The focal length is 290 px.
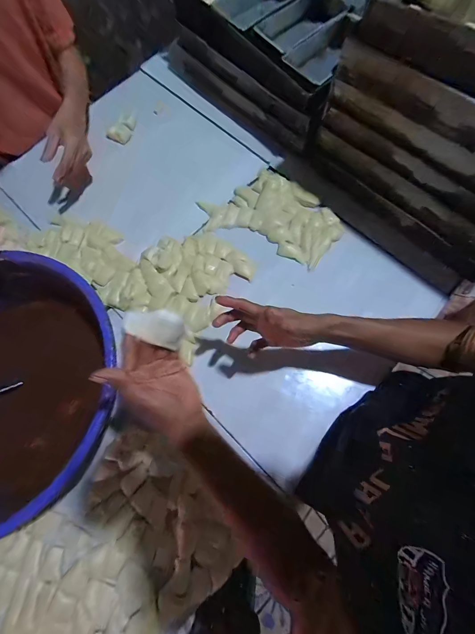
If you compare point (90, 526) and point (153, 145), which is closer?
point (90, 526)

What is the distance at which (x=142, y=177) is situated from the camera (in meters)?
0.74

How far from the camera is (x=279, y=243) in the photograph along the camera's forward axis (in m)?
0.64

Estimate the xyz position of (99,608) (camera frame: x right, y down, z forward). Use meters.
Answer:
(-0.209, 0.440, 0.435)

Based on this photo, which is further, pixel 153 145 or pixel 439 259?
pixel 153 145

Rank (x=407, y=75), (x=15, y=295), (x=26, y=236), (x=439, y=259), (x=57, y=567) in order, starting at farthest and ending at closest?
1. (x=26, y=236)
2. (x=439, y=259)
3. (x=15, y=295)
4. (x=57, y=567)
5. (x=407, y=75)

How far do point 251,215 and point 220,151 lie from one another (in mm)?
228

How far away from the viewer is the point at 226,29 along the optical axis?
61.4 centimetres

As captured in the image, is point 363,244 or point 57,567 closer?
point 57,567

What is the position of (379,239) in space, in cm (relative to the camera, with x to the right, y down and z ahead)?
(33.4, -18.3, 67.6)

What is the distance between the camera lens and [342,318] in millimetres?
416

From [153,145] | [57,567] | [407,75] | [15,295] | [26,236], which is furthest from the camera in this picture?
[153,145]

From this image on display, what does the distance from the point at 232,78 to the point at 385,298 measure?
623 millimetres

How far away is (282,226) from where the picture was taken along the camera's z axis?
25.38 inches

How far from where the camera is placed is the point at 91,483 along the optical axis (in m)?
0.48

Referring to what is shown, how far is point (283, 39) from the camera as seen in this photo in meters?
0.70

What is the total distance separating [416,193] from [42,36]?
87.4 cm

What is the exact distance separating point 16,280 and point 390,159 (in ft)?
2.36

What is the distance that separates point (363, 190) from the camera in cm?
62.7

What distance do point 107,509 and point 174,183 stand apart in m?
0.72

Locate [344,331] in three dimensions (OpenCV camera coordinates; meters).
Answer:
(0.151, 0.021, 0.406)

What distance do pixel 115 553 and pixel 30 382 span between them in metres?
0.33

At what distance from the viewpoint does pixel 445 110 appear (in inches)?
16.08
